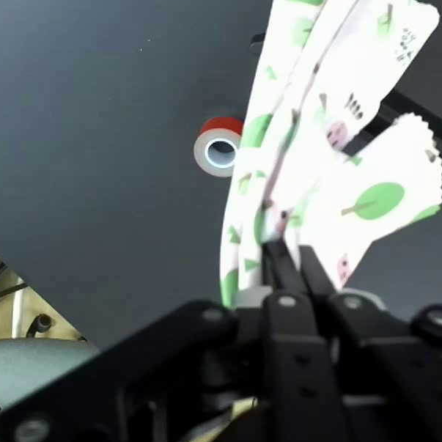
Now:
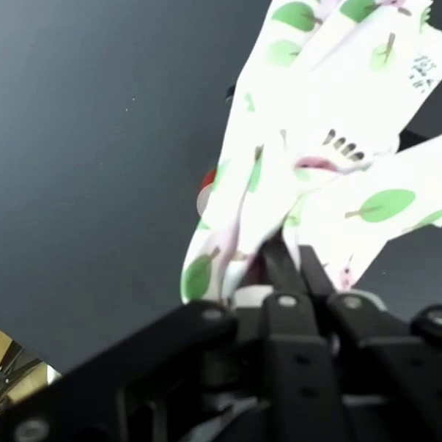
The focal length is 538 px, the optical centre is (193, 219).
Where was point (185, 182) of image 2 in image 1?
[188, 128]
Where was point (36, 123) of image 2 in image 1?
[55, 52]
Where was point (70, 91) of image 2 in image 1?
[93, 26]
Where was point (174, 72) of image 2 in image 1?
[195, 22]
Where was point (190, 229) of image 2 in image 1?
[186, 173]
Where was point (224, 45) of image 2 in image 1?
[246, 3]
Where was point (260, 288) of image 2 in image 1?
moved
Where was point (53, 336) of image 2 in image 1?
[40, 261]
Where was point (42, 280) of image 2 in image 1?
[37, 205]
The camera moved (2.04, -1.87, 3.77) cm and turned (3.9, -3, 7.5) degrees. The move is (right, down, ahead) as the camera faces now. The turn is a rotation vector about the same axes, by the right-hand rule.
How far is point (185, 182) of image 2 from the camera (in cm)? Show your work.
Same point in image 1: (188, 128)
Lens distortion: small
With the camera's turn undone = (188, 128) rotated by (-3.9, 3, -7.5) degrees = (207, 165)
Parallax in x = 207 - 185 = 22 px
Pixels from centre = 207 - 193 = 14 px
Depth = (focal length × move right - pixels from centre × move ahead) / parallax = (538 × 2.04 - 14 × 3.77) / 22 = (1097.52 - 52.78) / 22 = 1044.74 / 22 = 47.5 cm
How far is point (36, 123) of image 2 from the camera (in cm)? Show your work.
Same point in image 1: (55, 52)
Lens distortion: small
With the camera's turn undone = (55, 52) rotated by (-3.9, 3, -7.5) degrees = (69, 110)
Parallax in x = 69 - 36 = 33 px
Pixels from centre = 69 - 193 = -124 px
Depth = (focal length × move right - pixels from centre × move ahead) / parallax = (538 × 2.04 - (-124) × 3.77) / 33 = (1097.52 - (-467.48)) / 33 = 1565 / 33 = 47.4 cm
